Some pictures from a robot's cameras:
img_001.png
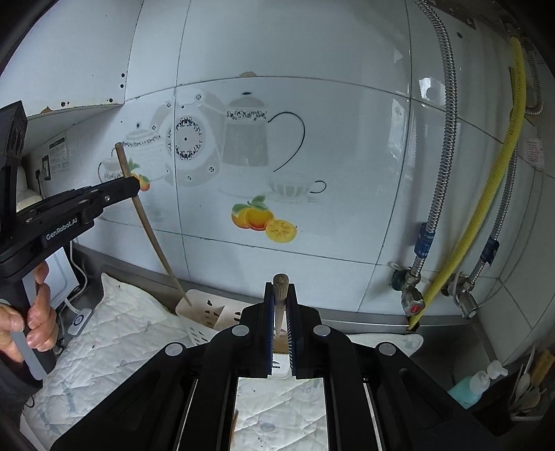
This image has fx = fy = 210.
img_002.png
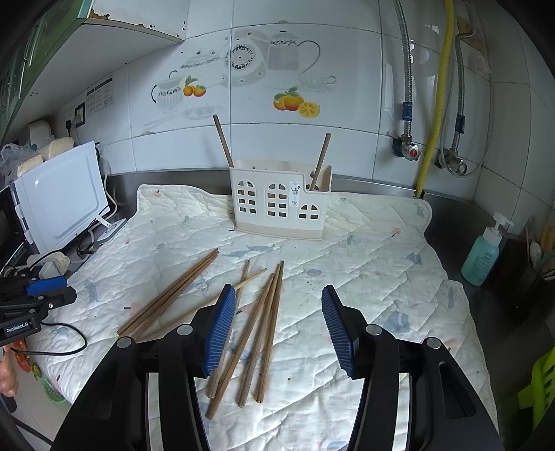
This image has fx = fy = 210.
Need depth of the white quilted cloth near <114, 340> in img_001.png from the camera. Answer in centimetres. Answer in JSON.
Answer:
{"estimate_cm": 33.7}
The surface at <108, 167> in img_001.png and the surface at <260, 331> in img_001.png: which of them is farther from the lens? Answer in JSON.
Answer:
{"estimate": "surface at <108, 167> in img_001.png"}
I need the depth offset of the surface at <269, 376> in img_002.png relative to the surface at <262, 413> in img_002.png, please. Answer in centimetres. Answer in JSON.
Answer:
{"estimate_cm": 3.8}
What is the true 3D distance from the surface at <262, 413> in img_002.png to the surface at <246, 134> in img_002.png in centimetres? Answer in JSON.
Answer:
{"estimate_cm": 49.9}
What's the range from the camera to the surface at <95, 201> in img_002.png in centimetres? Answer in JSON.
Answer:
{"estimate_cm": 46.5}
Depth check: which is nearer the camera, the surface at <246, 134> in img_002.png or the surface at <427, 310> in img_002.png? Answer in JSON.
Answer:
{"estimate": "surface at <427, 310> in img_002.png"}
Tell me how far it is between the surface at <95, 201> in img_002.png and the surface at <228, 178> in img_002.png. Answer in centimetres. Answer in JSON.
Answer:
{"estimate_cm": 43.4}
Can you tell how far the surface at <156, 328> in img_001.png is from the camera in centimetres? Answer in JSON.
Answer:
{"estimate_cm": 40.0}
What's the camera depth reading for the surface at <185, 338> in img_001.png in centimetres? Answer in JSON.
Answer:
{"estimate_cm": 39.3}
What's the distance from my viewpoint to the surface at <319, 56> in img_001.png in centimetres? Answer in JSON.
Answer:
{"estimate_cm": 19.3}
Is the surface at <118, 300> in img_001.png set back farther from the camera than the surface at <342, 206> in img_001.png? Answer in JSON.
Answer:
{"estimate": true}
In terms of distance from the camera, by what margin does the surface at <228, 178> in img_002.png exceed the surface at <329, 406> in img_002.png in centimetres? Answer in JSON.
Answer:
{"estimate_cm": 31.0}
